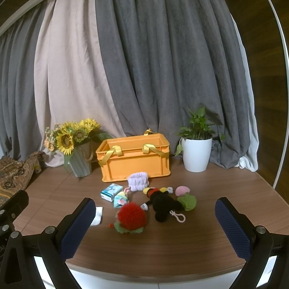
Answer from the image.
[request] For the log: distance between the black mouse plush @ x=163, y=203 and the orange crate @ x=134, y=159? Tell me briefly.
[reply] About 23.0 cm.
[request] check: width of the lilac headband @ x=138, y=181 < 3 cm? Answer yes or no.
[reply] no
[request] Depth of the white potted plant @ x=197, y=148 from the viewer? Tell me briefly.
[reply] Estimated at 57.7 cm.
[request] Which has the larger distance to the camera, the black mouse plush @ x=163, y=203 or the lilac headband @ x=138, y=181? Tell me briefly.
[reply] The lilac headband is further.
